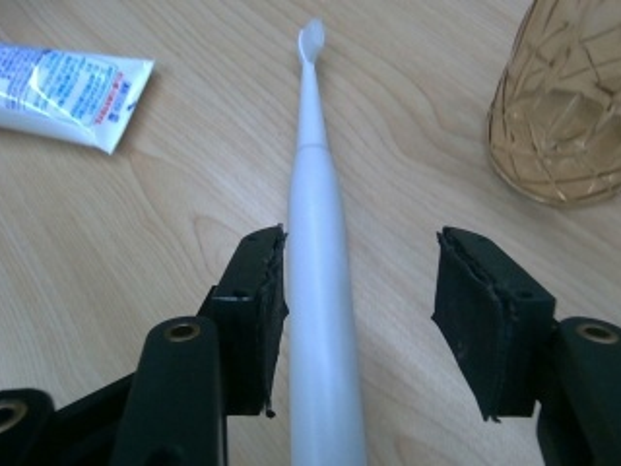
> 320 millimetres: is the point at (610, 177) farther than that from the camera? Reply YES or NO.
NO.
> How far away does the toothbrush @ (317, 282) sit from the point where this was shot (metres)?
0.16 metres.
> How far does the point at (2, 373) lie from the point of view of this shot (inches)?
7 inches.
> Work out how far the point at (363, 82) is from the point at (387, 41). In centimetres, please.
3 centimetres.
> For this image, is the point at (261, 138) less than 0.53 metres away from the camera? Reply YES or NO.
YES.
